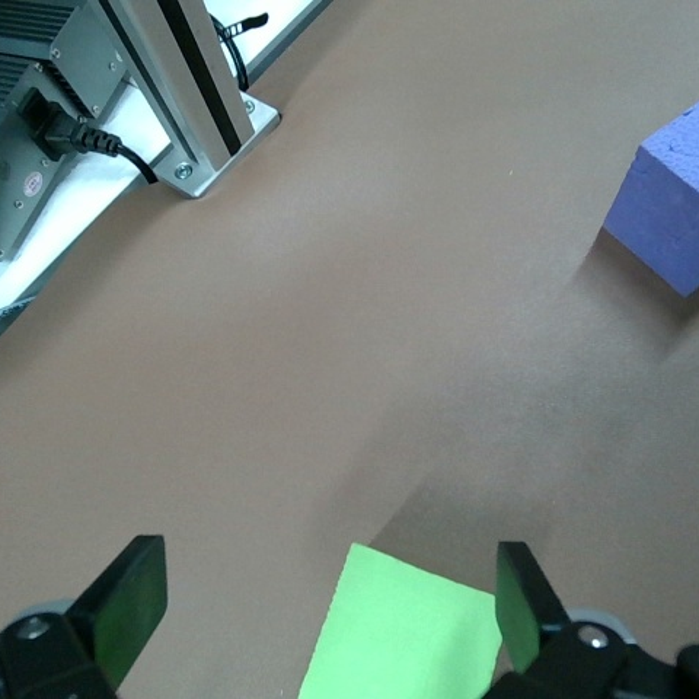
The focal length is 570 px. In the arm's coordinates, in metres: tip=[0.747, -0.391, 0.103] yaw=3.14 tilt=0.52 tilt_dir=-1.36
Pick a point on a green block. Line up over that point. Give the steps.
Green block: pixel (407, 634)
Going straight down, the gripper lands at: (353, 575)
Gap right in the image ~ 0.018 m
Gap up in the image ~ -0.020 m
Image right, in the arm's axes = (cos(yaw), sin(yaw)) = (cos(3.14), sin(3.14)) = (-1.000, 0.002)
Image up, in the arm's axes = (-sin(yaw), cos(yaw)) = (-0.002, -1.000)
Move = gap right * image right + gap up * image up = 0.018 * (-1.000, 0.002) + (-0.020) * (-0.002, -1.000) = (-0.018, 0.020) m
Goal = tip + move = (0.747, -0.391) + (-0.018, 0.020) = (0.729, -0.371) m
Length of the move = sqrt((-0.018)**2 + 0.020**2) = 0.027 m
Already lined up (within 0.02 m)? 0.027 >= 0.02, so no
